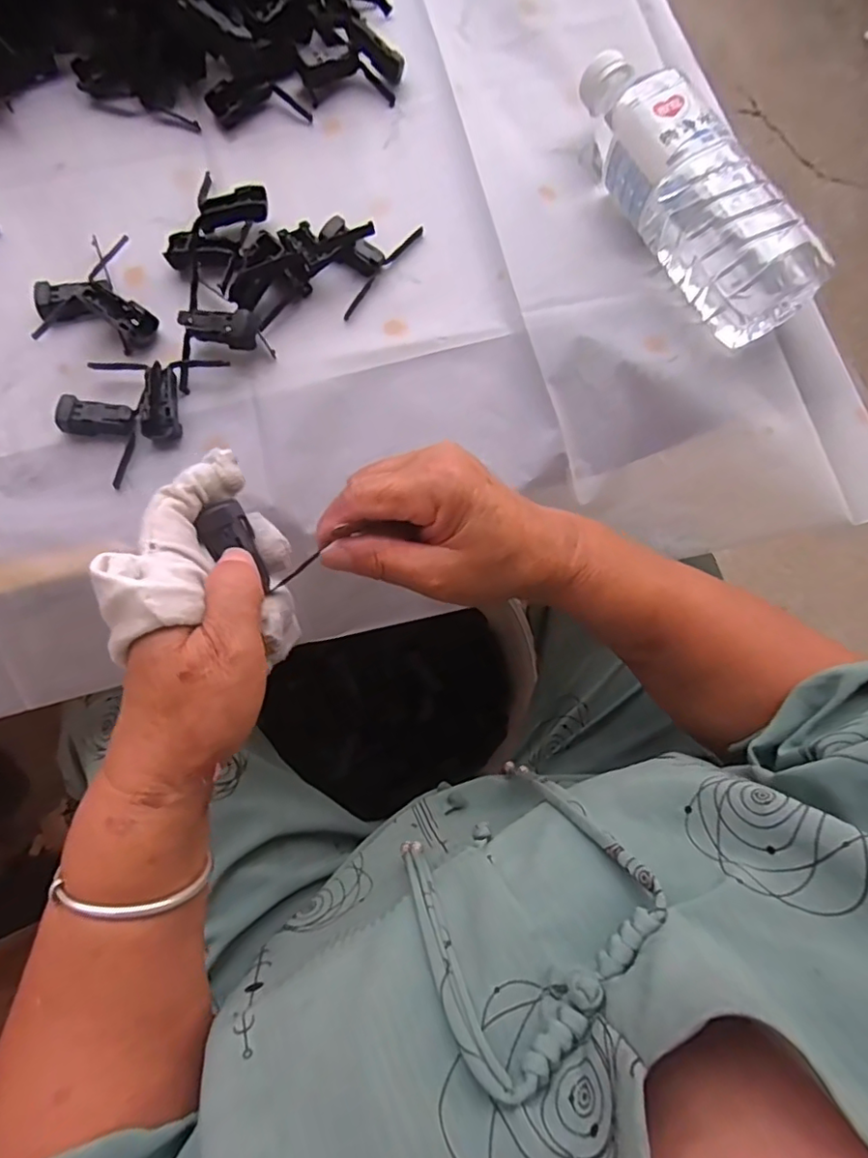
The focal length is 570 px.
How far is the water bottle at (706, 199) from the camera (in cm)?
36.5
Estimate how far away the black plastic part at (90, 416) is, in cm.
35.1
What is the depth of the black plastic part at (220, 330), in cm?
35.8
